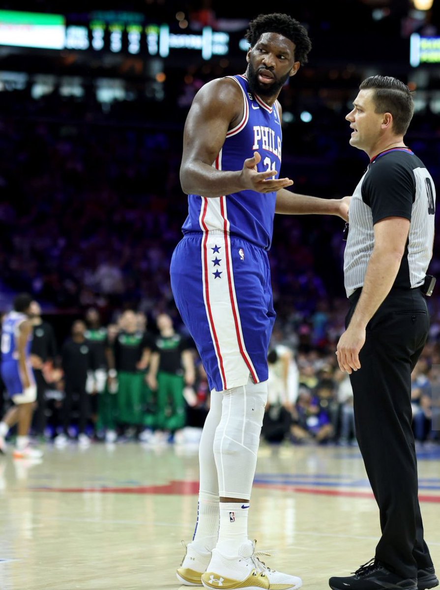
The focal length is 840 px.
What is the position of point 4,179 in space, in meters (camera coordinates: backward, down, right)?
(-22.41, -3.08, -5.75)

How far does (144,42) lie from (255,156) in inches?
830

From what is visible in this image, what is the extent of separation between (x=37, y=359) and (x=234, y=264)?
10.7 meters

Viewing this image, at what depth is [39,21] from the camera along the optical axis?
72.7 feet

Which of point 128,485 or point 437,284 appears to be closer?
point 128,485

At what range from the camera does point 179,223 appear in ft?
77.2

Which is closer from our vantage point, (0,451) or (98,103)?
(0,451)

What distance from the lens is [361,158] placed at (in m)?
24.9

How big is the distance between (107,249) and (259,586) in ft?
61.1

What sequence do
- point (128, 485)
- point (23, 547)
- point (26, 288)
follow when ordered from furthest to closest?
point (26, 288), point (128, 485), point (23, 547)

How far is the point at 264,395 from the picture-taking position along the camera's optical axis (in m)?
3.53

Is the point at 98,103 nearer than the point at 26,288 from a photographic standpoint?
No

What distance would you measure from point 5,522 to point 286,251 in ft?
62.3

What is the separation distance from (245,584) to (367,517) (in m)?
2.42

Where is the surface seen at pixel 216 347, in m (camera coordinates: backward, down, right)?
(-3.50, 0.22, -0.01)

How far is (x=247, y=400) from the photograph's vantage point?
3467 millimetres

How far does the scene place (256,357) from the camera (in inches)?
138

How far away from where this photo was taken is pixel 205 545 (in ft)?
11.7

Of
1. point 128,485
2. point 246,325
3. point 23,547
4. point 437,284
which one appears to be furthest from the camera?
point 437,284

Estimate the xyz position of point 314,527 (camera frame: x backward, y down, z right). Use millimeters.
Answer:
(-5016, 1385, 566)

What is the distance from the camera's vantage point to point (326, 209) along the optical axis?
412cm

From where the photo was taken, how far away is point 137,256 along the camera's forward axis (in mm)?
21531

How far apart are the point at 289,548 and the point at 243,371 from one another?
1.28 metres
